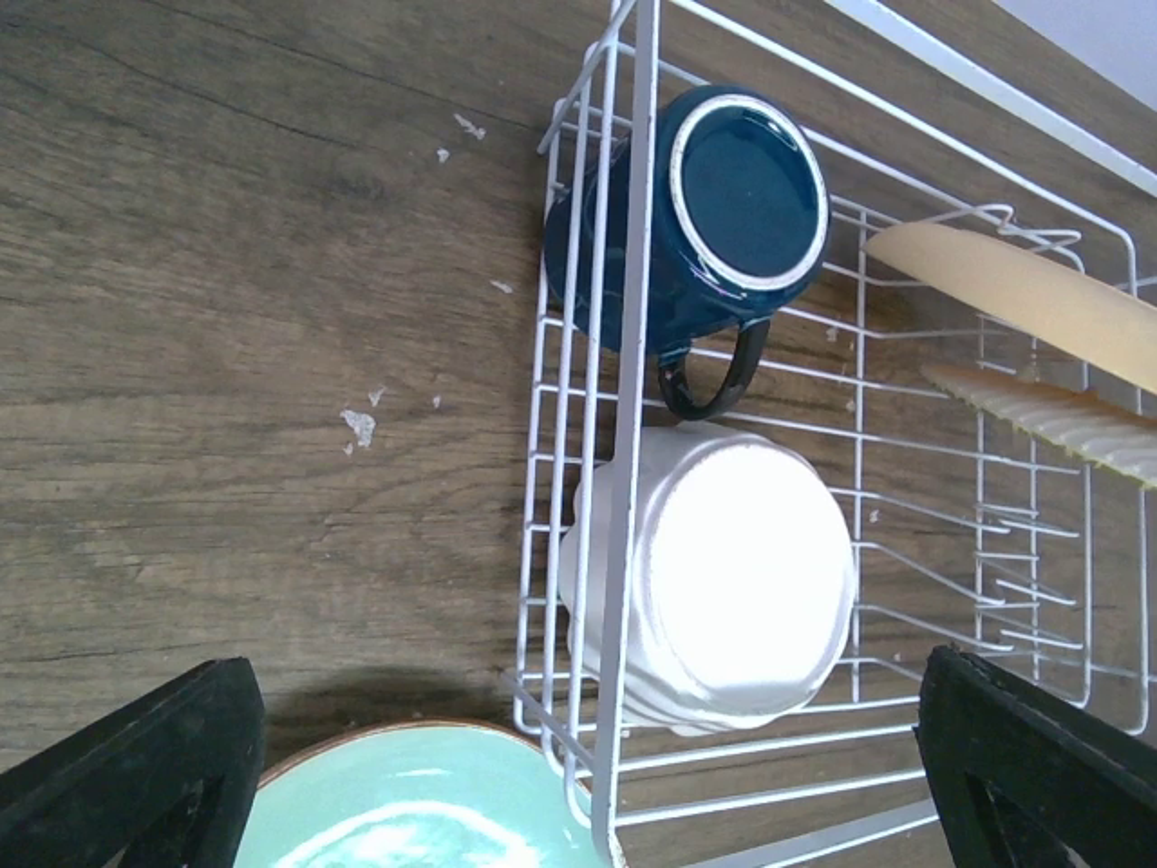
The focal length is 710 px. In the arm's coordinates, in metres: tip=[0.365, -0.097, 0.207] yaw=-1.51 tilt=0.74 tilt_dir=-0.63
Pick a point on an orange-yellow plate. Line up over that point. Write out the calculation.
Orange-yellow plate: pixel (1022, 299)
Where the gripper would land: (329, 586)
Offset right in the image ≈ 0.266 m
Offset up in the image ≈ 0.118 m
Image right, in the arm's axes = (cos(yaw), sin(yaw)) = (cos(-1.51), sin(-1.51)) = (0.061, -0.998)
Image up, in the arm's axes = (-sin(yaw), cos(yaw)) = (0.998, 0.061)
Move = offset right × image right + offset up × image up = 0.266 × (0.061, -0.998) + 0.118 × (0.998, 0.061) = (0.134, -0.258) m
New position = tip + move = (0.365, -0.097) + (0.134, -0.258) = (0.499, -0.355) m
Distance to move = √(0.134² + (-0.258)²) = 0.291 m
Already lined up (within 0.02 m)? 0.291 ≥ 0.02, so no
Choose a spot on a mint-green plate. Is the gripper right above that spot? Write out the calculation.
Mint-green plate: pixel (423, 805)
Where the gripper would land: (329, 586)
Offset right in the image ≈ 0.033 m
Offset up in the image ≈ -0.081 m
Image right, in the arm's axes = (cos(yaw), sin(yaw)) = (cos(-1.51), sin(-1.51)) = (0.061, -0.998)
Image up, in the arm's axes = (-sin(yaw), cos(yaw)) = (0.998, 0.061)
Move = offset right × image right + offset up × image up = 0.033 × (0.061, -0.998) + (-0.081) × (0.998, 0.061) = (-0.079, -0.038) m
New position = tip + move = (0.365, -0.097) + (-0.079, -0.038) = (0.286, -0.135) m
Distance to move = √((-0.079)² + (-0.038)²) = 0.088 m
Lined up (within 0.02 m)? 0.088 ≥ 0.02, so no
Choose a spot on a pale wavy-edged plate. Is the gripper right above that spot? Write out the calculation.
Pale wavy-edged plate: pixel (1058, 420)
Where the gripper would land: (329, 586)
Offset right in the image ≈ 0.275 m
Offset up in the image ≈ 0.064 m
Image right, in the arm's axes = (cos(yaw), sin(yaw)) = (cos(-1.51), sin(-1.51)) = (0.061, -0.998)
Image up, in the arm's axes = (-sin(yaw), cos(yaw)) = (0.998, 0.061)
Move = offset right × image right + offset up × image up = 0.275 × (0.061, -0.998) + 0.064 × (0.998, 0.061) = (0.081, -0.271) m
New position = tip + move = (0.365, -0.097) + (0.081, -0.271) = (0.446, -0.368) m
Distance to move = √(0.081² + (-0.271)²) = 0.283 m
Lined up (within 0.02 m)? 0.283 ≥ 0.02, so no
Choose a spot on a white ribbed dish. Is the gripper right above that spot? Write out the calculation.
White ribbed dish: pixel (724, 577)
Where the gripper would land: (329, 586)
Offset right in the image ≈ 0.139 m
Offset up in the image ≈ 0.001 m
Image right, in the arm's axes = (cos(yaw), sin(yaw)) = (cos(-1.51), sin(-1.51)) = (0.061, -0.998)
Image up, in the arm's axes = (-sin(yaw), cos(yaw)) = (0.998, 0.061)
Move = offset right × image right + offset up × image up = 0.139 × (0.061, -0.998) + 0.001 × (0.998, 0.061) = (0.009, -0.139) m
New position = tip + move = (0.365, -0.097) + (0.009, -0.139) = (0.374, -0.236) m
Distance to move = √(0.009² + (-0.139)²) = 0.139 m
Lined up (within 0.02 m)? 0.139 ≥ 0.02, so no
